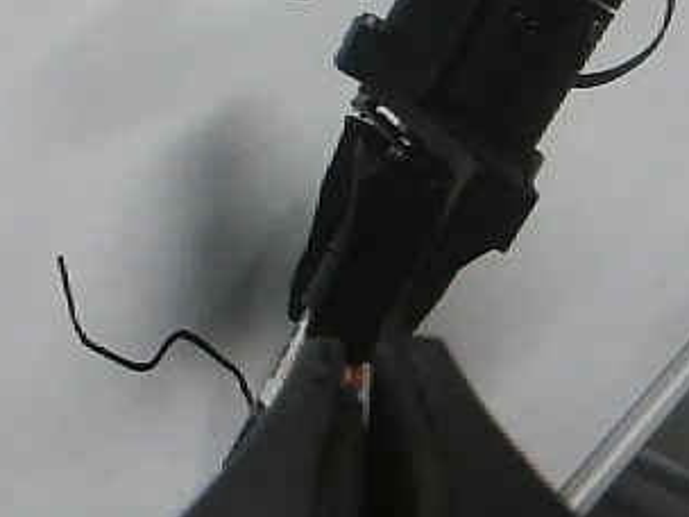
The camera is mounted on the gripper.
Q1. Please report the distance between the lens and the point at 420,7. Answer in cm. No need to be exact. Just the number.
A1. 33

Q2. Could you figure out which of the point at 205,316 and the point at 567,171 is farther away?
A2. point at 567,171

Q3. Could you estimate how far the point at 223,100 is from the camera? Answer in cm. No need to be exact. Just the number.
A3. 43

